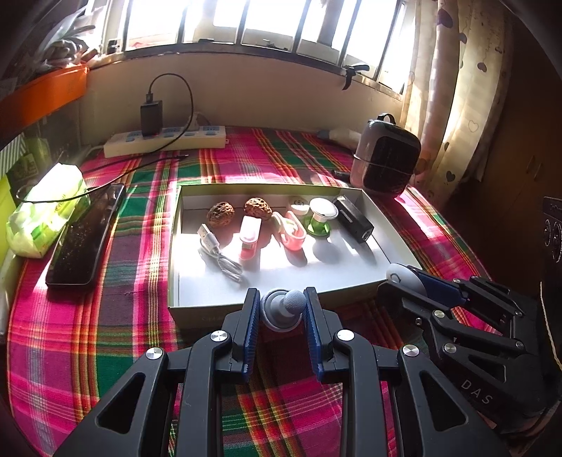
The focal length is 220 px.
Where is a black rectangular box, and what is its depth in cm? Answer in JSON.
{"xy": [352, 219], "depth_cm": 25.2}
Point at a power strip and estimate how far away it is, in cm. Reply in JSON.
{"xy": [164, 140], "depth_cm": 32.9}
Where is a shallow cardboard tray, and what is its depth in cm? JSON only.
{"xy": [211, 312], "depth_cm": 13.4}
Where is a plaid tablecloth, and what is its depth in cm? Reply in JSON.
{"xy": [105, 316], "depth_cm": 13.0}
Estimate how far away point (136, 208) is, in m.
0.223
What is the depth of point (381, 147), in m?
0.293
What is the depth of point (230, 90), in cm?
41.7
